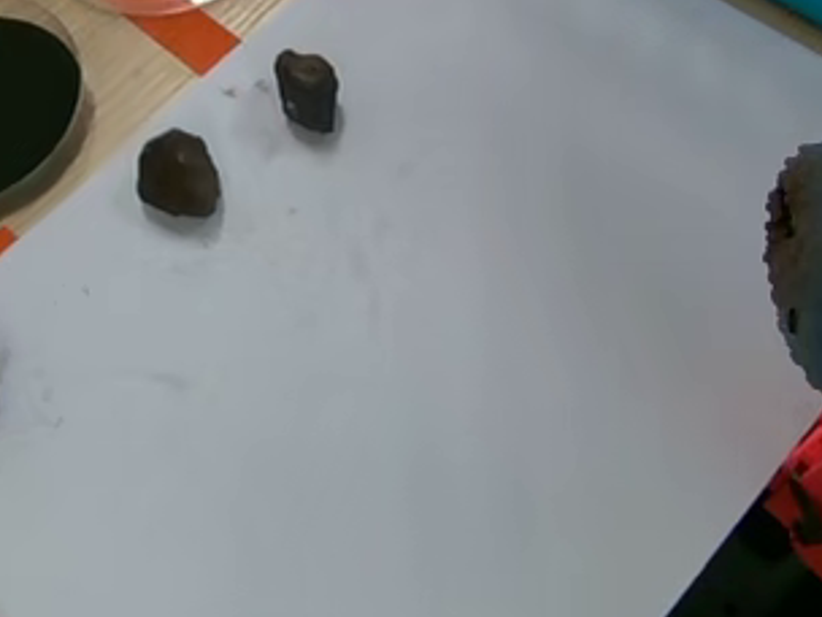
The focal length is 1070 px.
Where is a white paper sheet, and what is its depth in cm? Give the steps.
Location: (344, 480)
Edges: (200, 84), (670, 604)
Span in pixels = sqrt((670 - 200)^2 + (604 - 84)^2) = 701 px
True span: about 20.8 cm
Depth = focal length * true span / span in pixels = 1070 * 20.8 / 701 = 31.7 cm
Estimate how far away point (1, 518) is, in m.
0.294
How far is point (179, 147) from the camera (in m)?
0.325
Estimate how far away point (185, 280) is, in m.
0.325
